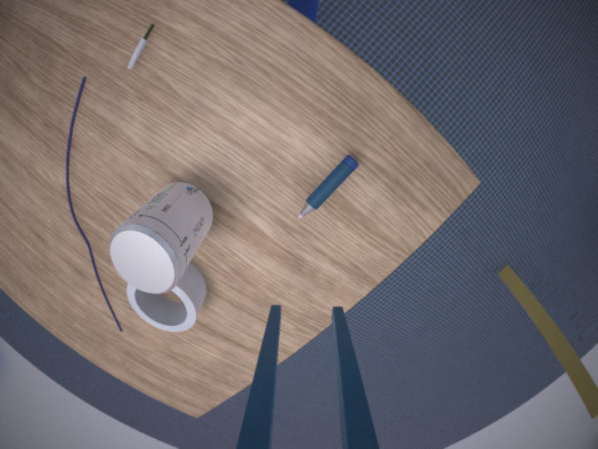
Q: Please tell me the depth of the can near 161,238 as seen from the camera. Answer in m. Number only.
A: 0.211
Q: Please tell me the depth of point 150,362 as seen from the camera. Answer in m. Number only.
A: 0.475
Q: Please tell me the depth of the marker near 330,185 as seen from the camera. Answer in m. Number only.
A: 0.284
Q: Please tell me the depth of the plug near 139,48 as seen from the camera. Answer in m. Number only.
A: 0.225
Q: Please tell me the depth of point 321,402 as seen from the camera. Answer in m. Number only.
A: 2.103
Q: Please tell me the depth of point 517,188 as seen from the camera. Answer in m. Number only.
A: 1.189
